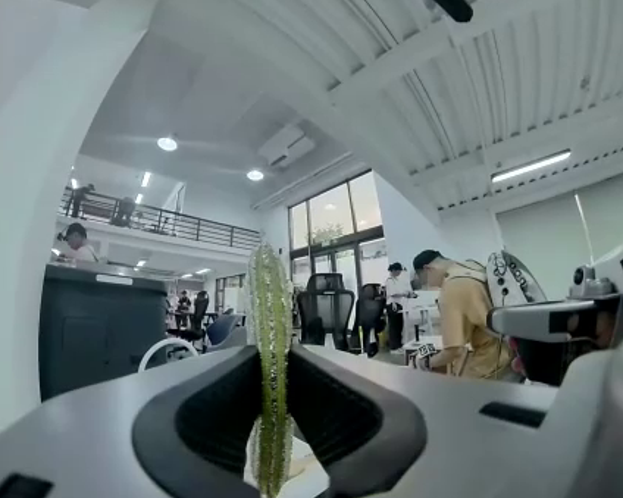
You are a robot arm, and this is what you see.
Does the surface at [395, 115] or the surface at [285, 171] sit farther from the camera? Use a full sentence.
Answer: From the camera's viewpoint, the farther of the surface at [395, 115] and the surface at [285, 171] is the surface at [285, 171].
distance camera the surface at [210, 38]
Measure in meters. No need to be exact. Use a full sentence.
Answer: The surface at [210, 38] lies at roughly 0.9 m from the camera.
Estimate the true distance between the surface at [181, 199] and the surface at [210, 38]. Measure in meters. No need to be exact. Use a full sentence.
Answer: The surface at [210, 38] lies at a distance from the surface at [181, 199] of about 5.5 m.
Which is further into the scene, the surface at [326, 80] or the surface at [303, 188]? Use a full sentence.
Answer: When the surface at [326, 80] and the surface at [303, 188] are compared by camera distance, the farther is the surface at [303, 188].
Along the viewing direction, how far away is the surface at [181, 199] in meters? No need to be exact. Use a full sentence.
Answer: The image puts the surface at [181, 199] at a depth of 5.4 m.
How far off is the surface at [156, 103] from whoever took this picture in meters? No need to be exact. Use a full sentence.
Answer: From the lens, the surface at [156, 103] is about 3.2 m away.
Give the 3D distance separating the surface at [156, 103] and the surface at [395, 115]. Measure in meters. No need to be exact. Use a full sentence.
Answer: The Euclidean distance from the surface at [156, 103] to the surface at [395, 115] measures 4.3 m.
